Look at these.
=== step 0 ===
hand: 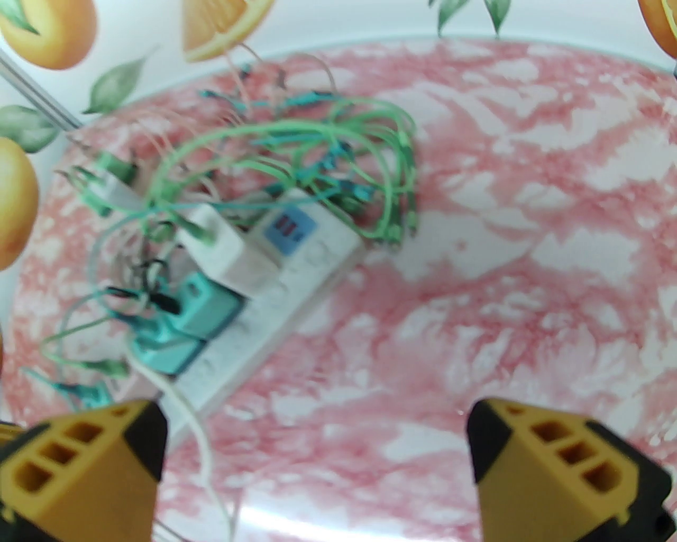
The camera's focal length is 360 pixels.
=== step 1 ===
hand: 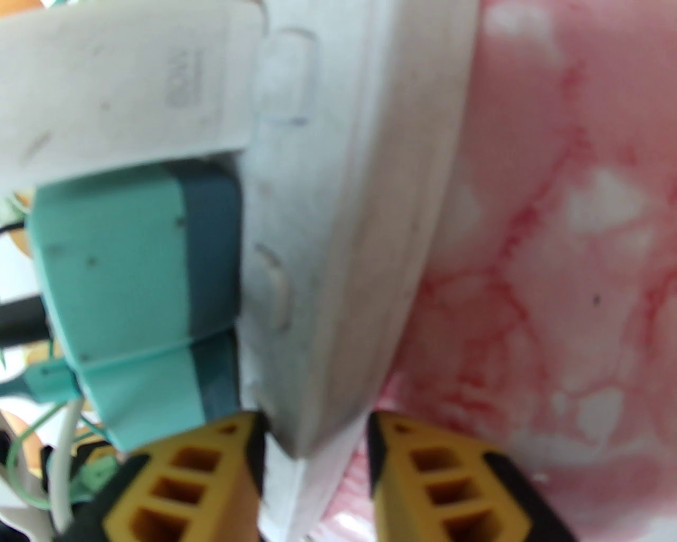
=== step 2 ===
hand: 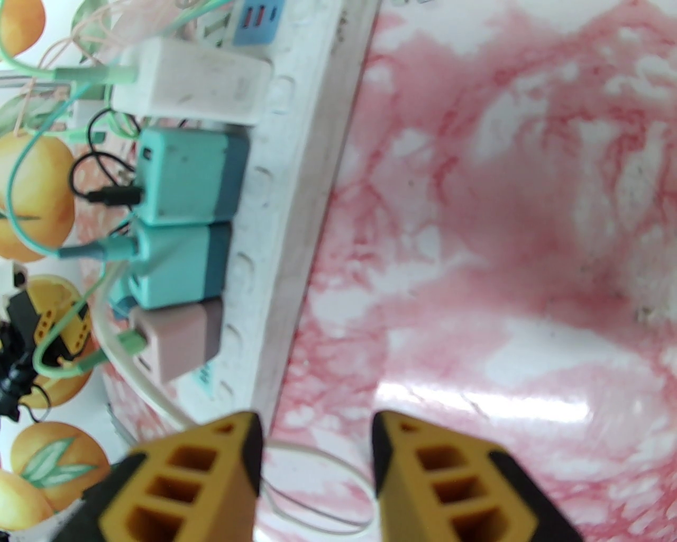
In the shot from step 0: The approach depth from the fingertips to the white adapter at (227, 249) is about five inches.
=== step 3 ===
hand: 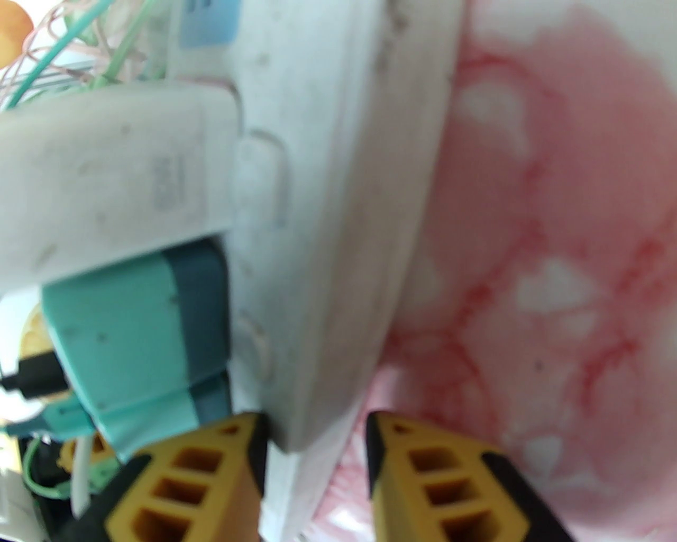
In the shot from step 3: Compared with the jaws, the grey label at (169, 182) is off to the left.
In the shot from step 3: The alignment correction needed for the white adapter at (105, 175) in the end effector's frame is one inch to the left and three inches up.
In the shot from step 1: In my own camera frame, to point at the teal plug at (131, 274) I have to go up.
